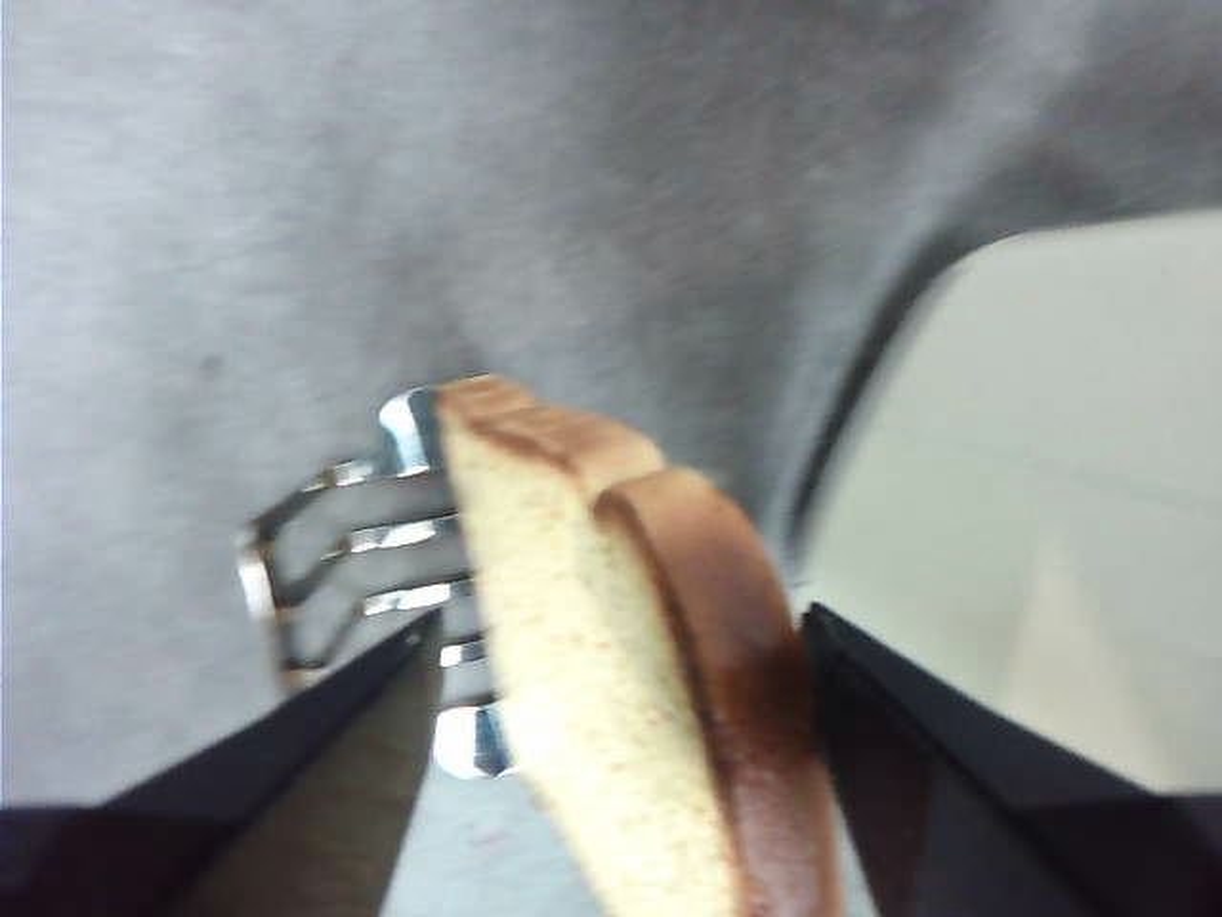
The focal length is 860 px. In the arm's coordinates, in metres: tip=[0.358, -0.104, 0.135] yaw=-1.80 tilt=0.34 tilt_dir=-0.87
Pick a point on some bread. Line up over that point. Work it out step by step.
Bread: at (646, 650)
Going straight down, the gripper lands at: (624, 634)
Gap right in the image ≈ -0.001 m
Gap up in the image ≈ 0.003 m
Image right, in the arm's axes = (cos(yaw), sin(yaw)) = (cos(-1.80), sin(-1.80)) = (-0.227, -0.974)
Image up, in the arm's axes = (-sin(yaw), cos(yaw)) = (0.974, -0.227)
Move = gap right * image right + gap up * image up = -0.001 * (-0.227, -0.974) + 0.003 * (0.974, -0.227) = (0.003, 0.000) m
Goal = tip + move = (0.358, -0.104) + (0.003, 0.000) = (0.361, -0.104) m
Length of the move = sqrt(0.003^2 + 0.000^2) = 0.003 m
Already lined up (within 0.02 m)? 0.003 < 0.02, so yes
